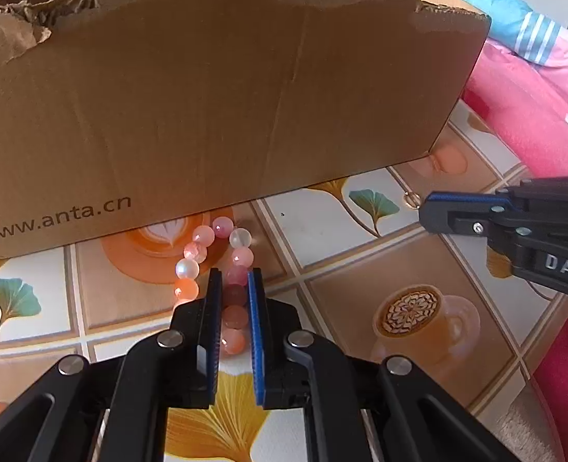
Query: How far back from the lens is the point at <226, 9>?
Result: approximately 7.2 cm
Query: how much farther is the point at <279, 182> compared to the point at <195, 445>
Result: approximately 6.2 cm
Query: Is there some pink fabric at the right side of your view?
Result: Yes, there is.
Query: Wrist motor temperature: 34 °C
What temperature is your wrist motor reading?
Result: My wrist motor is reading 34 °C.
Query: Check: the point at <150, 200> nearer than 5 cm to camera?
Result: no
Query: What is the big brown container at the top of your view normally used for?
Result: Packing, storing or shipping things
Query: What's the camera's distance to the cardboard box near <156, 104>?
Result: approximately 8.8 cm
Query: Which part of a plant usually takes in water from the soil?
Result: The roots
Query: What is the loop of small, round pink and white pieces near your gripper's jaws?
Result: A beaded bracelet
